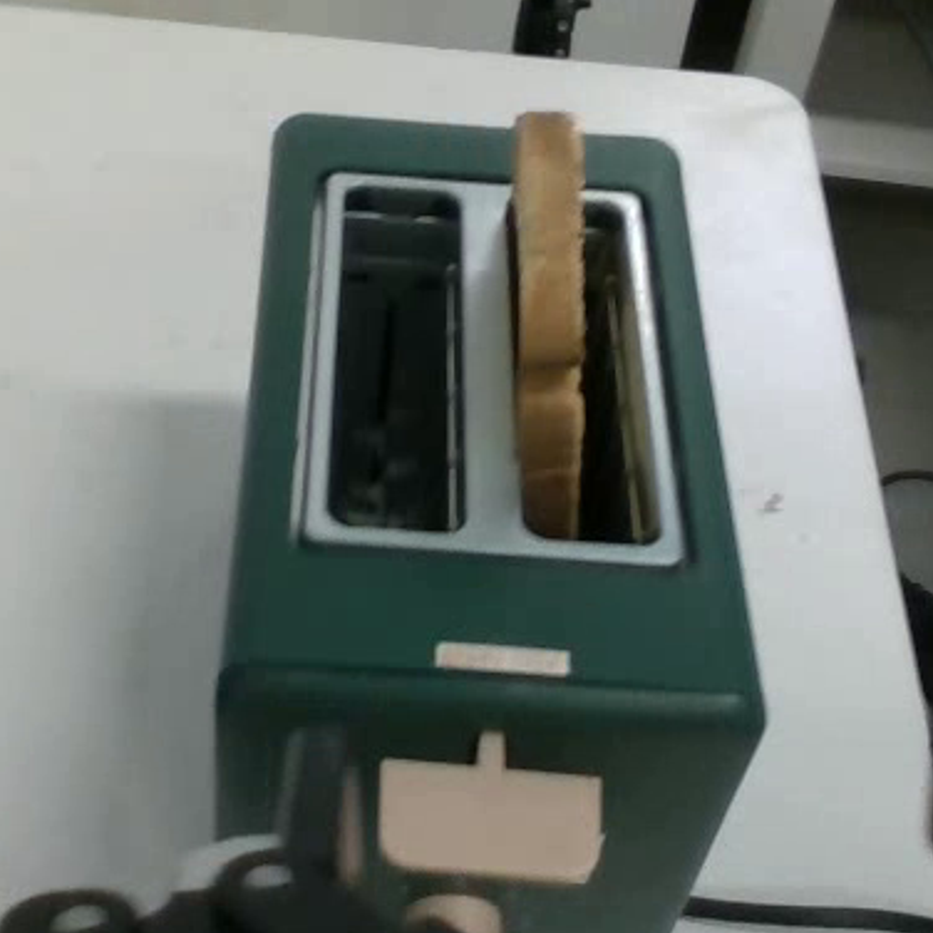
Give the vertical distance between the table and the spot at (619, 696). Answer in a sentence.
Its height is 158 mm.
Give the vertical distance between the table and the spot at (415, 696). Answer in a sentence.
It's 157 mm up.
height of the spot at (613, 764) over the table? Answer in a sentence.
It's 138 mm up.
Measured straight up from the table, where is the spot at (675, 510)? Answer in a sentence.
Its height is 161 mm.
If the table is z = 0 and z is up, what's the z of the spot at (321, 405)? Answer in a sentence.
It's 161 mm up.
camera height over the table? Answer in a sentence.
It's 440 mm up.
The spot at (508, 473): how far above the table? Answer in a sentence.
It's 160 mm up.
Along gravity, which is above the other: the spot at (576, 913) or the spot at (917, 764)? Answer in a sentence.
The spot at (576, 913) is higher.
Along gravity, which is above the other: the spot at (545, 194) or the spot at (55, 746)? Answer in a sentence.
It's the spot at (545, 194).
